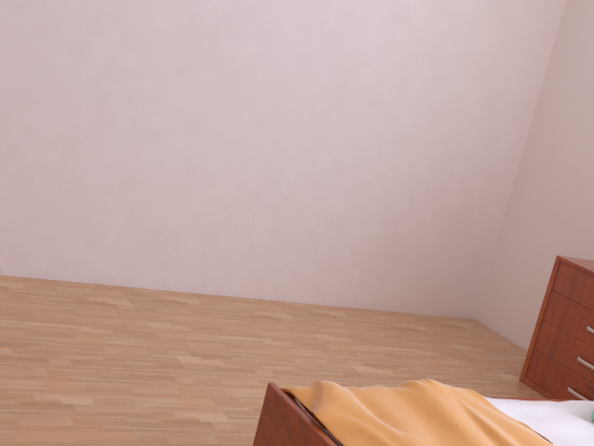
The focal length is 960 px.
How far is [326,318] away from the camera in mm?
4732

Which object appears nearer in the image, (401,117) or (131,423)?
(131,423)

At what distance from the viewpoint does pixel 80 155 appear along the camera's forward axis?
4.18m

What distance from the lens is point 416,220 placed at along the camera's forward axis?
16.6ft

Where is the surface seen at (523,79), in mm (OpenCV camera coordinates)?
(1208, -764, 5128)

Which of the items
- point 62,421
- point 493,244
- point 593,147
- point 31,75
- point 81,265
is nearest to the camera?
point 62,421

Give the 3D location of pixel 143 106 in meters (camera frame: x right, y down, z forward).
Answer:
(-0.67, -0.51, 4.24)

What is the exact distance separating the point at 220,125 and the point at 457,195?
4.74ft

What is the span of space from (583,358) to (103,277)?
7.11 feet

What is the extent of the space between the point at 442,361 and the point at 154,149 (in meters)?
1.65

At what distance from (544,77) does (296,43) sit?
1514mm

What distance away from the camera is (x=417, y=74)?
15.8 ft

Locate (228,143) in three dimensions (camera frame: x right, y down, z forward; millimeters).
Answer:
(-319, -367, 4474)

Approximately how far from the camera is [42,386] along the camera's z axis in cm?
314

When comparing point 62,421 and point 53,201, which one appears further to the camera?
point 53,201

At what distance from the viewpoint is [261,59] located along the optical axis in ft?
14.5

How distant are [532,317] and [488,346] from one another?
306 mm

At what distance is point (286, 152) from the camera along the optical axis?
4620 millimetres

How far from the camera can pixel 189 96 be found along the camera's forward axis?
4.32m

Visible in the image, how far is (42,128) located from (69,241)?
0.52m

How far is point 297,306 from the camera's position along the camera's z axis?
15.8ft

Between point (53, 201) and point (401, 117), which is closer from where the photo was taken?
point (53, 201)

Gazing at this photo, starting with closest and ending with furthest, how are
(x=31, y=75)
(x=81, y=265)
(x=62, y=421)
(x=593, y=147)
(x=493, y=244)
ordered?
(x=62, y=421)
(x=31, y=75)
(x=81, y=265)
(x=593, y=147)
(x=493, y=244)
